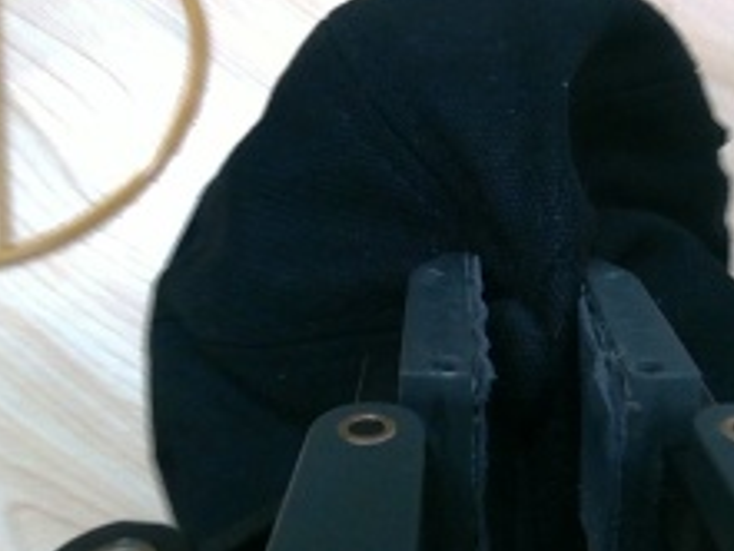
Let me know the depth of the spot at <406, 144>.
about 11.5 centimetres
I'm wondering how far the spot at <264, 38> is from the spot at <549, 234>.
about 20.9 centimetres
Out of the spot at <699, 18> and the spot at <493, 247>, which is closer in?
the spot at <493, 247>
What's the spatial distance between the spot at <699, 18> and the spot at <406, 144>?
about 20.4 centimetres
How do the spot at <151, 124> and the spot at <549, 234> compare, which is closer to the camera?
the spot at <549, 234>
